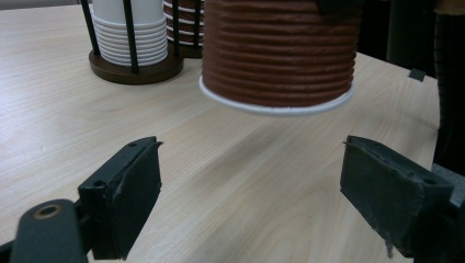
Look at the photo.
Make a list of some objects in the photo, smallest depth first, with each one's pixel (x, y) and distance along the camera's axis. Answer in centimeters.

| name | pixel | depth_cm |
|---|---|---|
| white paper cup | [108, 44] | 24.5 |
| white paper cup | [105, 47] | 24.8 |
| white paper cup | [113, 54] | 24.9 |
| white paper cup | [155, 35] | 25.0 |
| white paper cup | [120, 63] | 25.3 |
| white paper cup | [161, 21] | 25.4 |
| white paper cup | [161, 26] | 25.6 |
| white paper cup | [161, 37] | 26.1 |
| white paper cup | [152, 58] | 26.2 |
| white paper cup | [159, 46] | 26.3 |
| dark wooden cup holder | [168, 68] | 26.8 |

